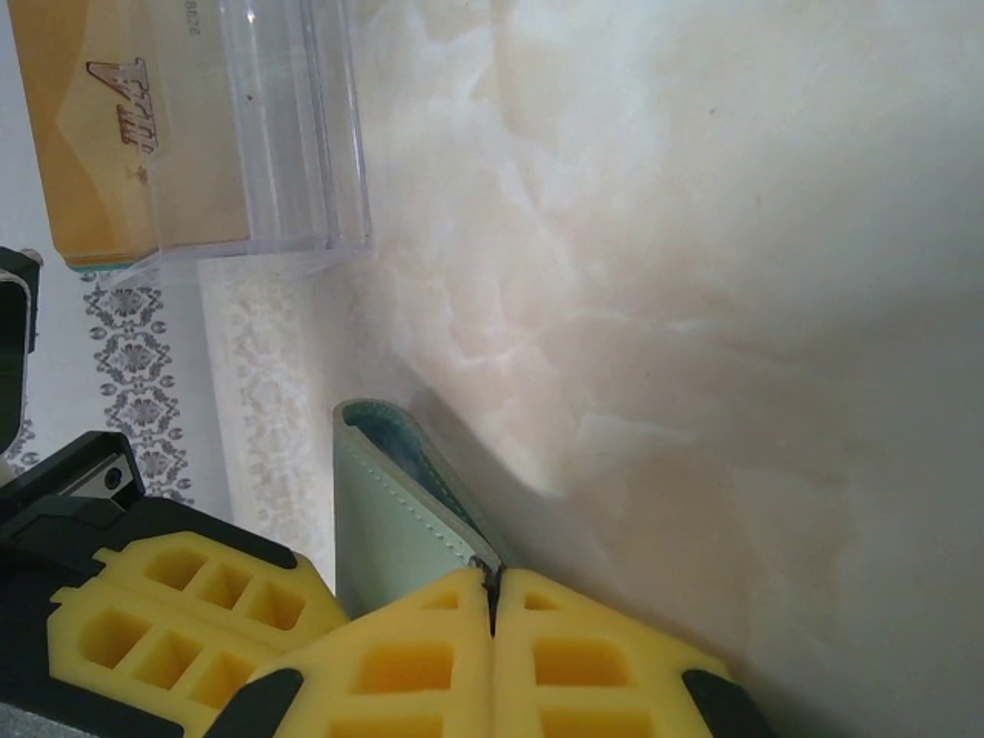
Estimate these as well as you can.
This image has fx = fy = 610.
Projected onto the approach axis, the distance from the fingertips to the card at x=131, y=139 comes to 11cm.
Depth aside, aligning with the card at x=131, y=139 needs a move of 10cm left and 6cm up.
